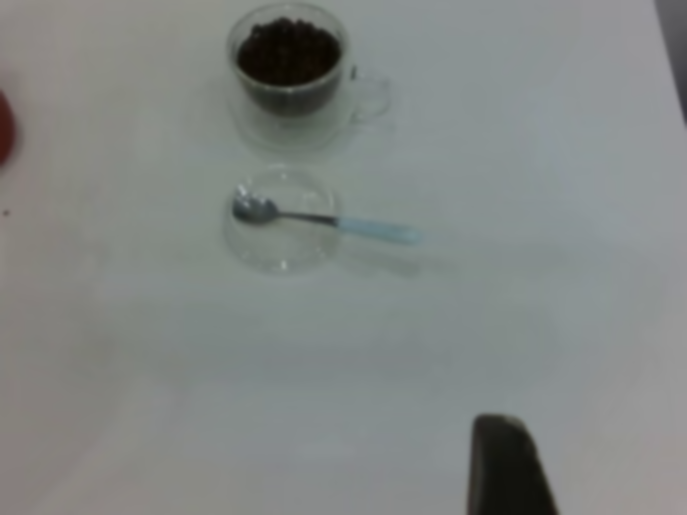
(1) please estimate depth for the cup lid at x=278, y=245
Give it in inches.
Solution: about 21.2 inches
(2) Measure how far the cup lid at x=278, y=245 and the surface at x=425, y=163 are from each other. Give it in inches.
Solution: about 5.2 inches
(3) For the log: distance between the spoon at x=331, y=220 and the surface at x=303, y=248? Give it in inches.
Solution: about 1.2 inches
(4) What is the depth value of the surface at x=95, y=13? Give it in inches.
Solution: about 25.7 inches
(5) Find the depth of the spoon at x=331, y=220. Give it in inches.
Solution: about 21.6 inches
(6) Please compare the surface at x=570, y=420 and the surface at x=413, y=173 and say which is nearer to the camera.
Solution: the surface at x=570, y=420
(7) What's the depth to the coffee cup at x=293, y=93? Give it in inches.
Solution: about 20.8 inches
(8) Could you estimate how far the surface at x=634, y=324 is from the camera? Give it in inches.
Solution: about 20.1 inches
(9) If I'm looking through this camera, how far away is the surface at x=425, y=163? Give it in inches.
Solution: about 22.7 inches
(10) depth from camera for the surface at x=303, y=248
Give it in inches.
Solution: about 21.2 inches
